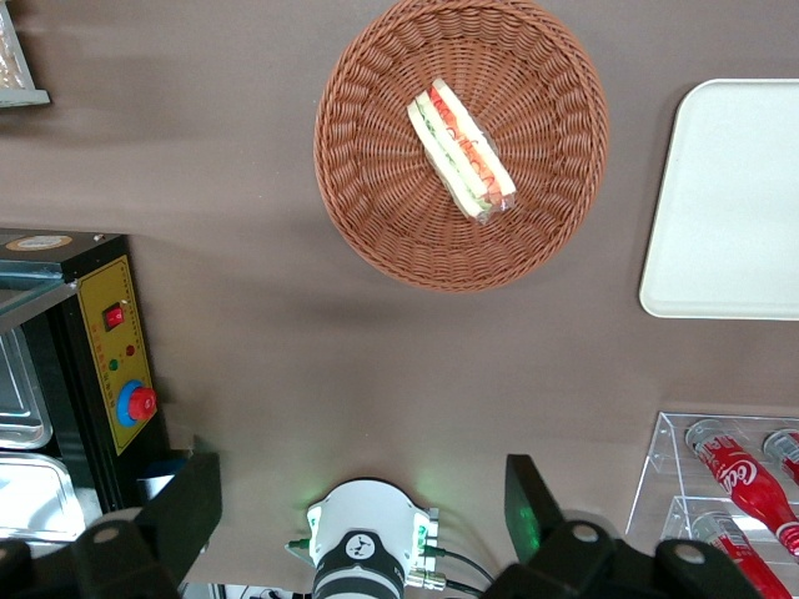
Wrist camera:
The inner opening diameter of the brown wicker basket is 28 centimetres.
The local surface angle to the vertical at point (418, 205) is 89 degrees.
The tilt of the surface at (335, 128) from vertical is 28 degrees.
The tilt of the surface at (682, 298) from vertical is 88 degrees.
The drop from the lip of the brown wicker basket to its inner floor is 5 centimetres.
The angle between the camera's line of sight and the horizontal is 67 degrees.
